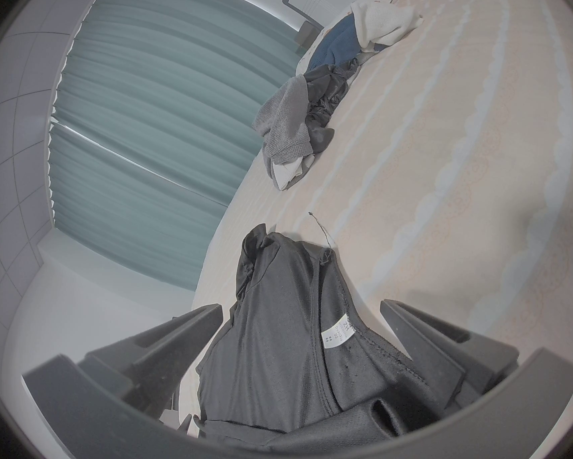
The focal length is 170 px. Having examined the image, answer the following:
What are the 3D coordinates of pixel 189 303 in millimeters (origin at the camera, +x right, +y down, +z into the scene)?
(-1416, 1078, 2261)

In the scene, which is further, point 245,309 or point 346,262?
point 245,309

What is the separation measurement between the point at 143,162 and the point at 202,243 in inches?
42.24

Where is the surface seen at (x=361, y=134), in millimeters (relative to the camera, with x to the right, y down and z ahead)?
(105, -133, 210)

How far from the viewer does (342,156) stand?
0.759ft

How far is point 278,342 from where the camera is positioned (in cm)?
19.2

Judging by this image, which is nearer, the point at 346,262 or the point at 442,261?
the point at 442,261

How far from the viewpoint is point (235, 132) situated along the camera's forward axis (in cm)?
132.9

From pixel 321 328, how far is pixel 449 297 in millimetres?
109

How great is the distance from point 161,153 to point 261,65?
114.5 centimetres

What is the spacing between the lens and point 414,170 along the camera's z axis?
12.5 cm

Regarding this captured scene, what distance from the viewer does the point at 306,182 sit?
303 mm

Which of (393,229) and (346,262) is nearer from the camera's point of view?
(393,229)

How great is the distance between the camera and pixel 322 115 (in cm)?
31.0

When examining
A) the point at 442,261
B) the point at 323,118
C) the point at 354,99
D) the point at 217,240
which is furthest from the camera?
the point at 217,240

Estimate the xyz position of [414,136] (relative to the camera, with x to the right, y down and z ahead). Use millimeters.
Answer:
(128, -93, 133)

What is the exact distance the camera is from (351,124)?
0.796 feet

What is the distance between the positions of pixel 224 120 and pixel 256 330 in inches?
60.39

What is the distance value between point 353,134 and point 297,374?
1.023ft

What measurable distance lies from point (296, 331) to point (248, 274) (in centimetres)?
17.3

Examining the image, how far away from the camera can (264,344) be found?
214 millimetres

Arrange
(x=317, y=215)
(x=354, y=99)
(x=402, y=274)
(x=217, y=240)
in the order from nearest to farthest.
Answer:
(x=402, y=274) < (x=317, y=215) < (x=354, y=99) < (x=217, y=240)

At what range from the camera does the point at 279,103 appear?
0.31m
